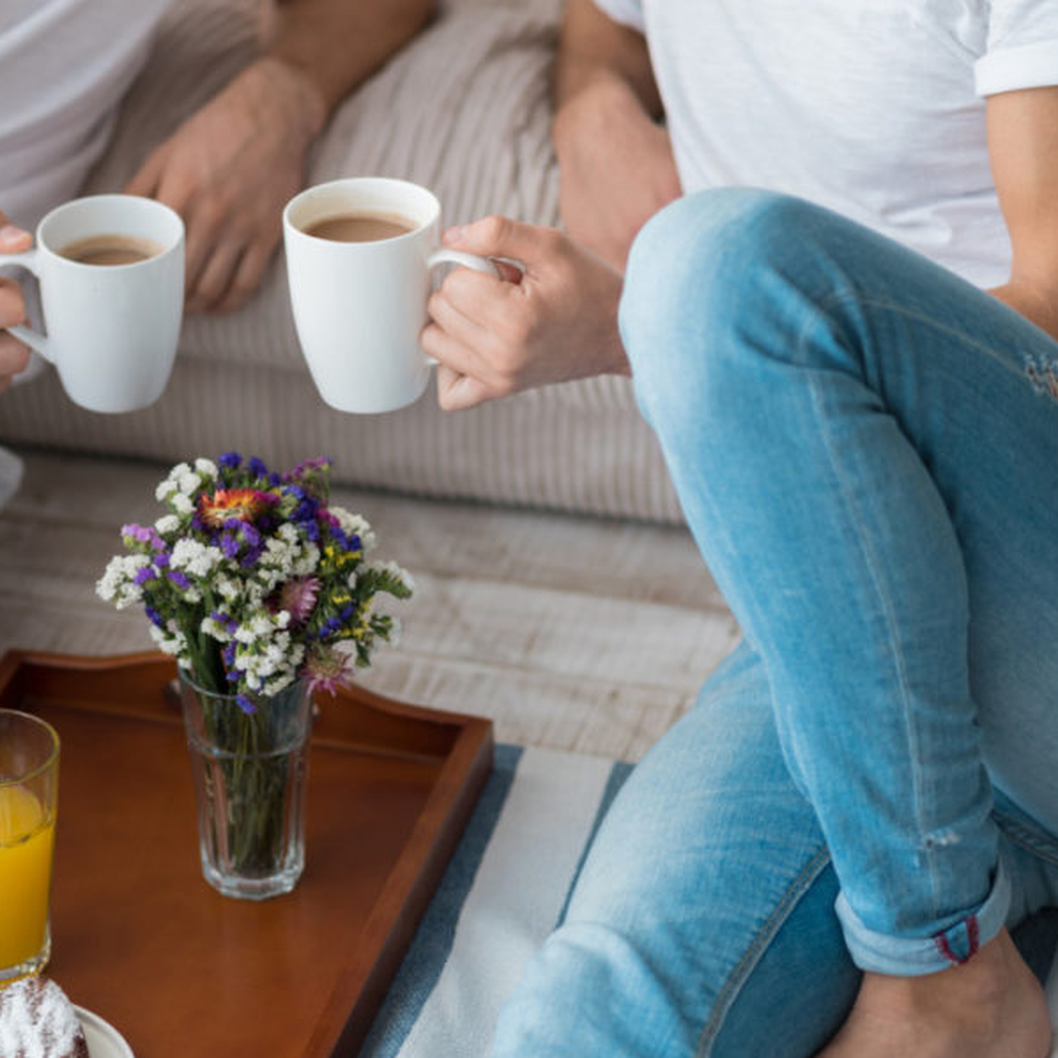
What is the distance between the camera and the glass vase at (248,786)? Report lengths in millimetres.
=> 1662mm or so.
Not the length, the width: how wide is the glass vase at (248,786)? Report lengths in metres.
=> Approximately 0.060m.
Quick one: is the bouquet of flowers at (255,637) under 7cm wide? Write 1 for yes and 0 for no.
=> 0
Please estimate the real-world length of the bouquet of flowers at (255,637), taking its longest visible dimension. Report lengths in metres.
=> I'd put the bouquet of flowers at (255,637) at 0.227m.
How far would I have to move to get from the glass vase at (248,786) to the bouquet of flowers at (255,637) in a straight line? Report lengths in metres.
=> Best guess: 0.128m.
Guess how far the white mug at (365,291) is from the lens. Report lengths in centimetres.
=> Around 160.6cm.
